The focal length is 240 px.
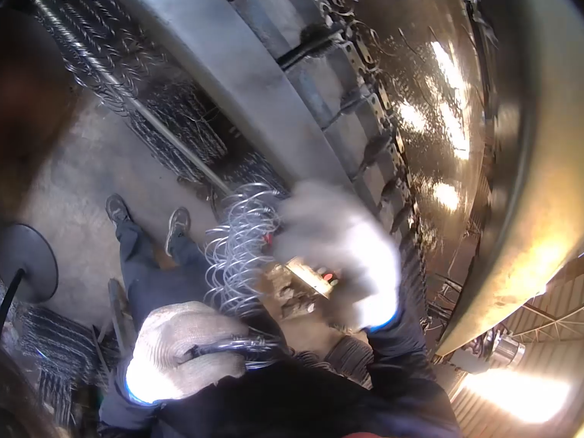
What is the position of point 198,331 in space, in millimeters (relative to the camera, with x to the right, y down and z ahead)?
(-68, 81, 147)

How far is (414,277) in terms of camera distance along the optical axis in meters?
0.58

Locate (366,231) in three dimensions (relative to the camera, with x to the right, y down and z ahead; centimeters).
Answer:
(6.4, 1.0, 19.2)

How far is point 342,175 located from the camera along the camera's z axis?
25.3cm

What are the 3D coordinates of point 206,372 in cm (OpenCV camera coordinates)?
(-7.0, 12.7, 15.4)

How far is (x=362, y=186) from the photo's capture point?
0.934 ft

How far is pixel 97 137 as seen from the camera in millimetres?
732

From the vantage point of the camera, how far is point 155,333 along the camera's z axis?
0.464 ft

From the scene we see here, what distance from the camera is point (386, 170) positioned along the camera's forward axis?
1.002ft

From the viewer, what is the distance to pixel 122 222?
2.797 feet

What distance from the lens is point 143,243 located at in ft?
2.64

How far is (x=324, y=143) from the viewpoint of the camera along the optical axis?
224mm
